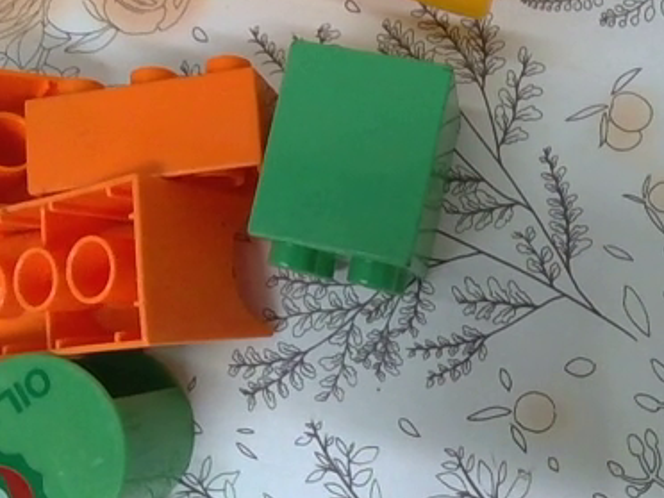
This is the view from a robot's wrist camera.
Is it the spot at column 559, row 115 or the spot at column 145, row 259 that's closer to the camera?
The spot at column 145, row 259.

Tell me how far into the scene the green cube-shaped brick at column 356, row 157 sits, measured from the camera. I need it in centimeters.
12.9 cm.

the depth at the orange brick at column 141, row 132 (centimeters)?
13.9 cm.

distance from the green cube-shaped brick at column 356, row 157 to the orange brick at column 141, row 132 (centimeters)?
4.2 cm.

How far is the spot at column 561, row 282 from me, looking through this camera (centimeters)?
14.9 cm.

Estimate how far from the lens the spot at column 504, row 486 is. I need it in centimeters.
14.7 cm.

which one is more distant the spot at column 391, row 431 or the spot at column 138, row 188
The spot at column 391, row 431.

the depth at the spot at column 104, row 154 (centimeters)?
14.1 cm.

